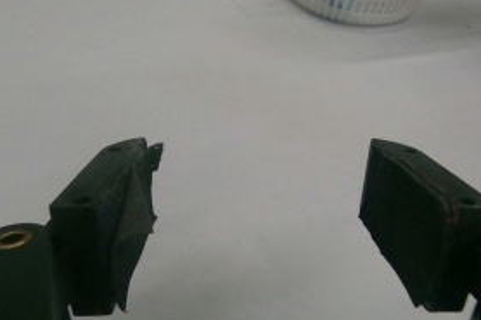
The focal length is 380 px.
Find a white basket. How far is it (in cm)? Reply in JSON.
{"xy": [359, 4], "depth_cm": 29.9}
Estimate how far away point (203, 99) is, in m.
0.223
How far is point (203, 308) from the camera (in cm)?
14.1
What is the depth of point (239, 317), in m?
0.140
